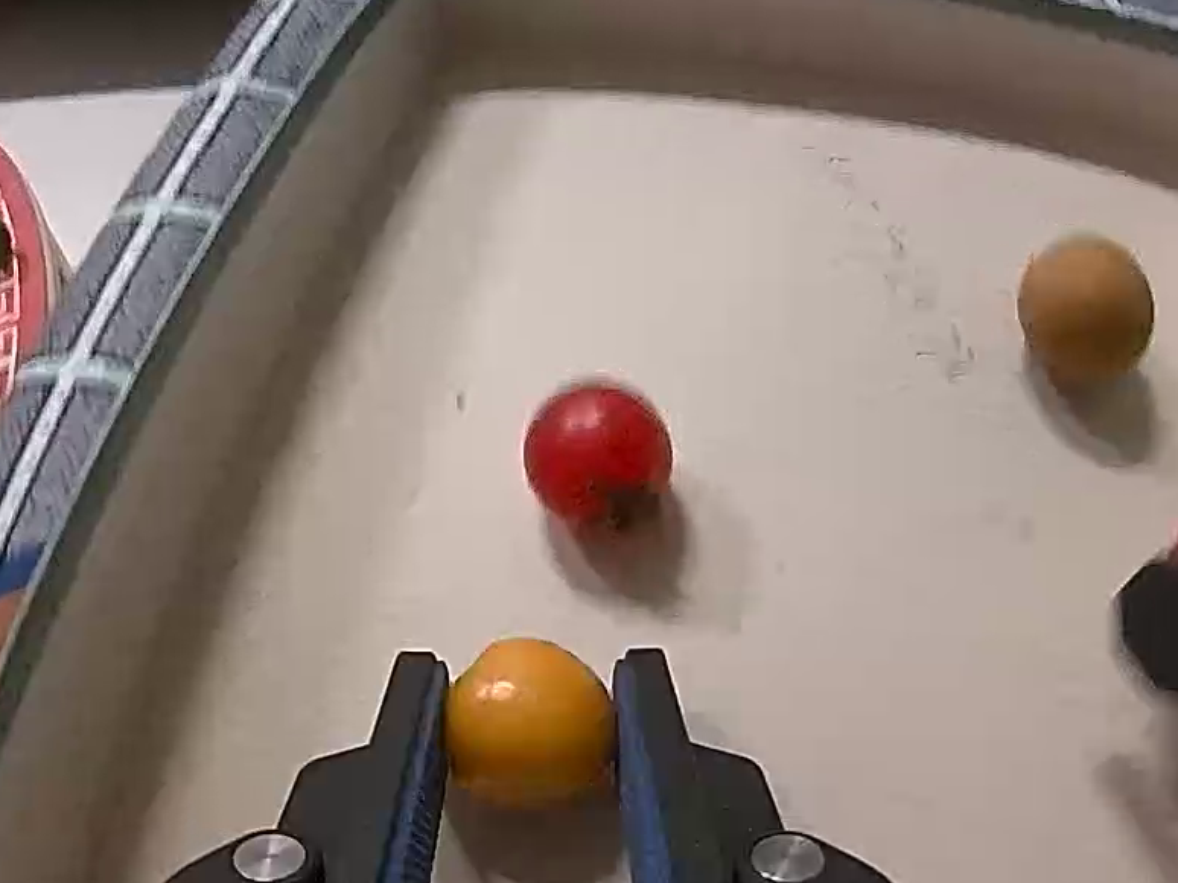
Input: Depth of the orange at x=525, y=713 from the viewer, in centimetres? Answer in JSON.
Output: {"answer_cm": 10.9}
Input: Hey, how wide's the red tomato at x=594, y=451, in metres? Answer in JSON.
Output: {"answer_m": 0.021}
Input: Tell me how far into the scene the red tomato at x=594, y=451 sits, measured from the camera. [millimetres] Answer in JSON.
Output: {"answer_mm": 131}
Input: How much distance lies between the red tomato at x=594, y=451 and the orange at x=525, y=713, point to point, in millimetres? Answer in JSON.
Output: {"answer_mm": 39}
